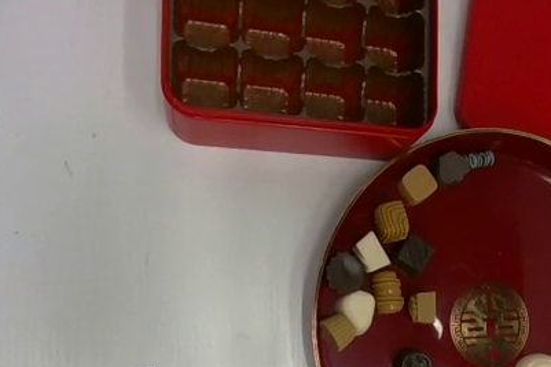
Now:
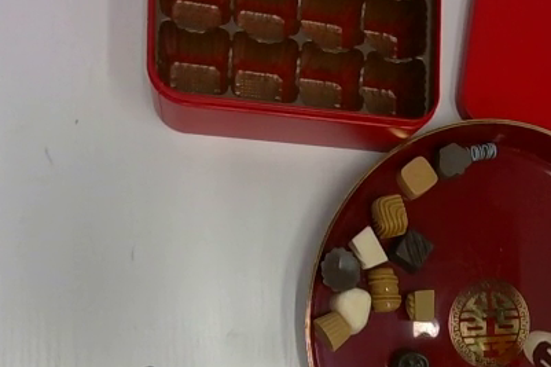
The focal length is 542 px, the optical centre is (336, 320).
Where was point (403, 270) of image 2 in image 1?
[405, 273]
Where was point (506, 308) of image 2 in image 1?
[505, 309]
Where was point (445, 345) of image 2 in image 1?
[447, 345]
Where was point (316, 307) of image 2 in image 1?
[322, 309]
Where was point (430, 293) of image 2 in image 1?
[432, 295]
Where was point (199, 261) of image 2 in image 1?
[210, 266]
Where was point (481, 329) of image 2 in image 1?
[482, 329]
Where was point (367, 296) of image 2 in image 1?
[371, 298]
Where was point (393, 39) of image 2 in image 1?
[393, 53]
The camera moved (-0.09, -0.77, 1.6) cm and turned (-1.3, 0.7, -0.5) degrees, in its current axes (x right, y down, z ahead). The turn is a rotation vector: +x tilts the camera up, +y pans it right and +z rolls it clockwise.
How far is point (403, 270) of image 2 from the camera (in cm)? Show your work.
Same point in image 1: (405, 273)
Lens distortion: small
Corrected for the turn = (405, 273) rotated by (1.3, -0.7, 0.5) degrees = (399, 261)
Disparity in y = 261 - 270 = -9 px, too small to triangulate
Depth ~ 40.3 cm
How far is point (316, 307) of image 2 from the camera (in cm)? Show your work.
Same point in image 1: (322, 309)
Lens distortion: small
Corrected for the turn = (322, 309) rotated by (1.3, -0.7, 0.5) degrees = (316, 297)
Disparity in y = 297 - 307 = -10 px
Pixels from centre = 297 - 320 = -23 px
Depth = (focal length * move down - pixels from centre * move ahead) / disparity = (542 * (-0.77) - (-23) * 1.6) / (-10) = (-417.34 - (-36.8)) / (-10) = -380.54 / (-10) = 38.1 cm
